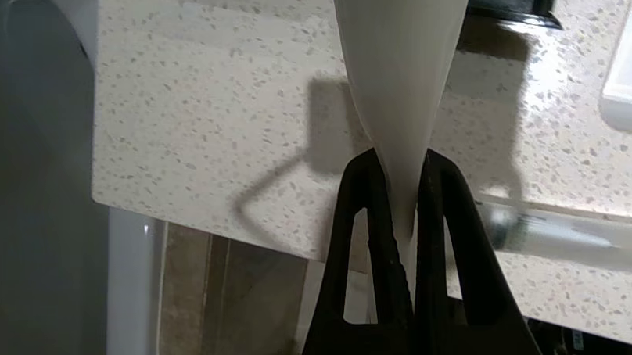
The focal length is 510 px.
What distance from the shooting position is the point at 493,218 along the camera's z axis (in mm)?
288

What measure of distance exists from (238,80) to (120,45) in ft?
0.279

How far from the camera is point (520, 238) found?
0.289 m

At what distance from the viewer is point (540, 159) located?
0.958 ft

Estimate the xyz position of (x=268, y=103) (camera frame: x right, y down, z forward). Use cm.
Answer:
(-3.0, -4.7, 33.0)

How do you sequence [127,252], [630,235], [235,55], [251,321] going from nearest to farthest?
1. [630,235]
2. [235,55]
3. [127,252]
4. [251,321]

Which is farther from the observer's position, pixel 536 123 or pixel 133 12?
pixel 133 12

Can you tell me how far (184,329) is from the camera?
2.444ft

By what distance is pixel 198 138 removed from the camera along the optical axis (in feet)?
1.149

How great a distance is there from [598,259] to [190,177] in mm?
269

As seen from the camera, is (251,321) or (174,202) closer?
(174,202)

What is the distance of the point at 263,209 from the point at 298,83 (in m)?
0.089

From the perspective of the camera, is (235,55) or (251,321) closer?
(235,55)

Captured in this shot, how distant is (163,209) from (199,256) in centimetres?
34.2

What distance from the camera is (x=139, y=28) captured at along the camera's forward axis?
34.0 cm

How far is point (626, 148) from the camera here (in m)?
0.277

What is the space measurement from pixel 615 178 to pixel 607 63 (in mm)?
67

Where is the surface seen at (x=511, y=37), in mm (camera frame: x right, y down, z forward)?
(111, -79, 281)

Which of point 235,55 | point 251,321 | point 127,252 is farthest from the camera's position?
point 251,321

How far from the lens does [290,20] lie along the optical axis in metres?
0.312

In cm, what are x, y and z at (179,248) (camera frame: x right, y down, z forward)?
(-18.4, 9.6, 70.3)

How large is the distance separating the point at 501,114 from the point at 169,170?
0.735ft

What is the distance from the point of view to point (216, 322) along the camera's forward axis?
2.608 feet
